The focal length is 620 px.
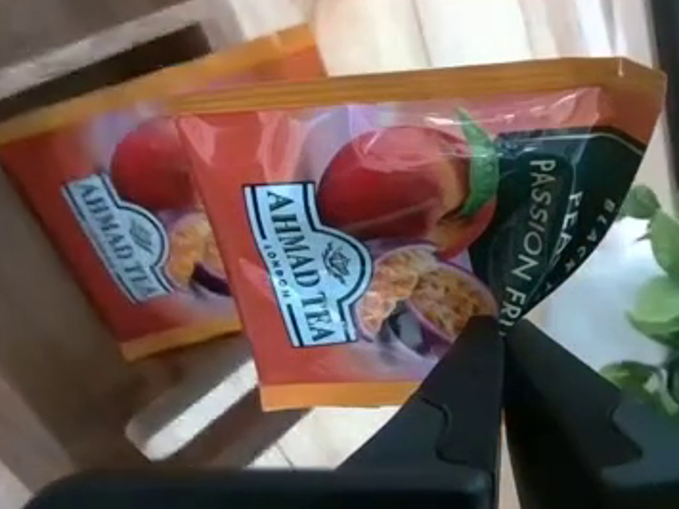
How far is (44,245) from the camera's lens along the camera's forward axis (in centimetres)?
15.7

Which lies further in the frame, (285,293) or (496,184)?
(285,293)

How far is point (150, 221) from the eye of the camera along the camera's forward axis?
13.8 centimetres

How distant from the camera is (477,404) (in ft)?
0.237

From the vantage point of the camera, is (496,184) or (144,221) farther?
(144,221)

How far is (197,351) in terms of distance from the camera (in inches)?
6.47

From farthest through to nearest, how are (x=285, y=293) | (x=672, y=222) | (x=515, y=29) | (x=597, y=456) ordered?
1. (x=515, y=29)
2. (x=672, y=222)
3. (x=285, y=293)
4. (x=597, y=456)

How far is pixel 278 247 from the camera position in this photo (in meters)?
0.105

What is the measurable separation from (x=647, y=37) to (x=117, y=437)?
31.7cm

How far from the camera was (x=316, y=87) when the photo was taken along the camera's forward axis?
0.301ft

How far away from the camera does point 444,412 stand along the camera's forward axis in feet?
0.231

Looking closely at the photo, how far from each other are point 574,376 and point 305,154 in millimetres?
50

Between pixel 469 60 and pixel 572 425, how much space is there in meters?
0.203

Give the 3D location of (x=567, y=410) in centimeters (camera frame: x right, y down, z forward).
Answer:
(2.6, 1.8, 6.9)

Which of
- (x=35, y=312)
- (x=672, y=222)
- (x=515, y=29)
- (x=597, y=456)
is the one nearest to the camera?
(x=597, y=456)

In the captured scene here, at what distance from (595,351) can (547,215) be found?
7.68 inches

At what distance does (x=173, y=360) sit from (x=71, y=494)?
12.9 cm

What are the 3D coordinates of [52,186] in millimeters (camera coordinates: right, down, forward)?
(-59, -14, 140)

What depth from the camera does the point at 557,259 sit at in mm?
91

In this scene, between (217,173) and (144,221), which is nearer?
(217,173)

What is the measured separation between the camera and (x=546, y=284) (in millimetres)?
93

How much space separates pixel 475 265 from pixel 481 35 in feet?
0.577

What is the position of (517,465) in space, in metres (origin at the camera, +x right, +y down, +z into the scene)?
(0.026, 0.031, 0.090)
